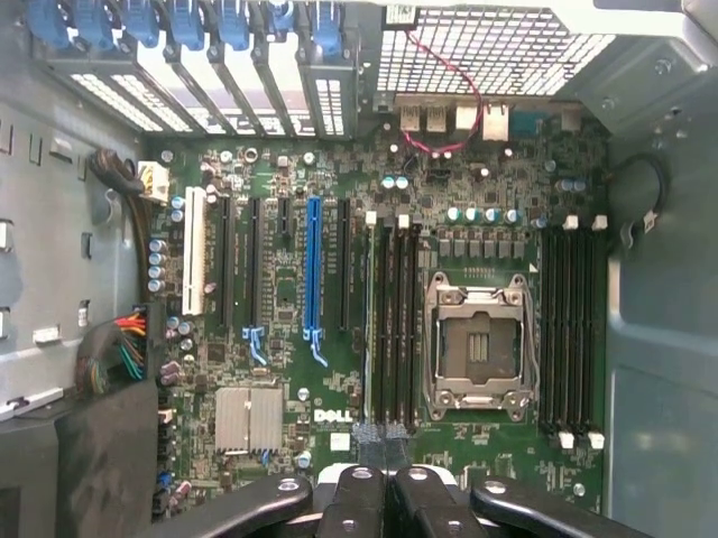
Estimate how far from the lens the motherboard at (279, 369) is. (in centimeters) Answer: 30.9 centimetres
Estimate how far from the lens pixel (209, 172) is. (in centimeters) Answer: 30.7 centimetres
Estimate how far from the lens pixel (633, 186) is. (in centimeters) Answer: 28.5 centimetres
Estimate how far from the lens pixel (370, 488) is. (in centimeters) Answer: 9.1 centimetres
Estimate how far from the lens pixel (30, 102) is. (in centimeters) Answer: 20.4 centimetres
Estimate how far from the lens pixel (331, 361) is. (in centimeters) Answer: 31.0 centimetres
